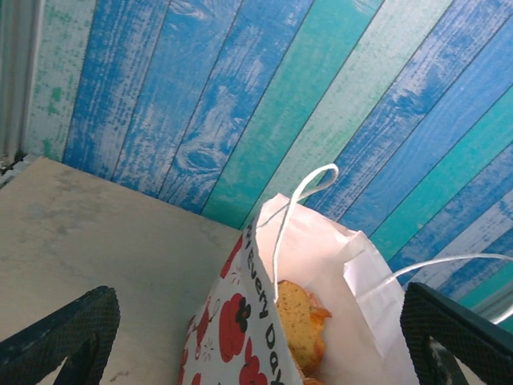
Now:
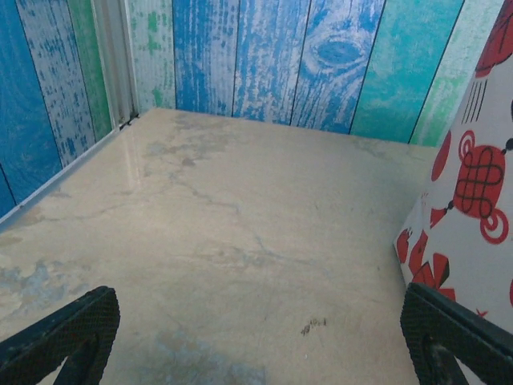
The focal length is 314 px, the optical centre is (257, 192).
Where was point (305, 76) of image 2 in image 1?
[176, 168]
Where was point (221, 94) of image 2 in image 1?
[106, 160]
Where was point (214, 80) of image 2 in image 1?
[102, 150]
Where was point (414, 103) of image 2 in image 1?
[247, 204]
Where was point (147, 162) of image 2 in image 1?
[25, 226]
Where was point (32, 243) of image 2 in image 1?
out of view
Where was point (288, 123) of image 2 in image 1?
[157, 195]
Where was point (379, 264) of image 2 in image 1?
[175, 333]
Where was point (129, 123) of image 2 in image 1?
[12, 167]
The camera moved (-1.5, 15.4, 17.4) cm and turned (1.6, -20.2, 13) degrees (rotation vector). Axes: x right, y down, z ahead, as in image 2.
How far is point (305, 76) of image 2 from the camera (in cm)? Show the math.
In image 1: (176, 168)
Lens distortion: small
Without the rotation = (176, 168) rotated by (-1.6, 20.2, -13) degrees = (285, 183)
Parallax in y = 183 - 76 = 107 px
Pixels from centre = 183 - 192 = -9 px
Depth = (focal length * move down - pixels from centre * move ahead) / parallax = (314 * 15.4 - (-9) * 17.4) / 107 = (4835.6 - (-156.6)) / 107 = 4992.2 / 107 = 46.7 cm
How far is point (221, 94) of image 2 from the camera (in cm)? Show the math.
In image 1: (106, 160)
Lens distortion: small
Without the rotation = (106, 160) rotated by (-1.6, 20.2, -13) degrees = (224, 191)
Parallax in y = 191 - 94 = 97 px
Pixels from centre = 191 - 192 = -1 px
Depth = (focal length * move down - pixels from centre * move ahead) / parallax = (314 * 15.4 - (-1) * 17.4) / 97 = (4835.6 - (-17.4)) / 97 = 4853 / 97 = 50.0 cm
